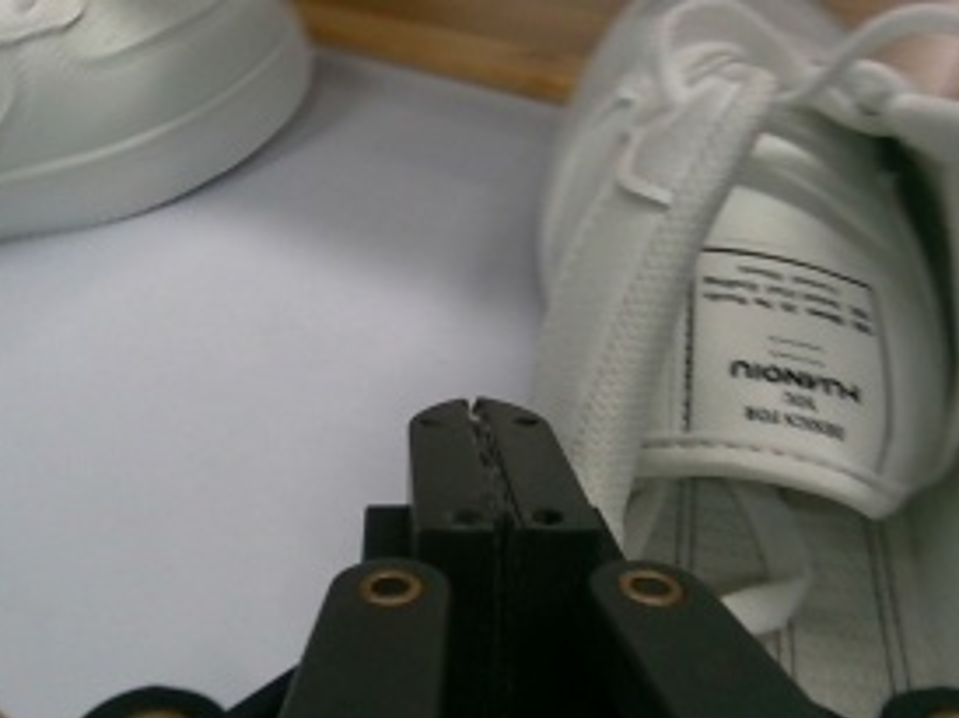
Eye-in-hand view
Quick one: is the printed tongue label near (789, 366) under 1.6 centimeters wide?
nope
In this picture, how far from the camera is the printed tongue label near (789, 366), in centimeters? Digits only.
15.0
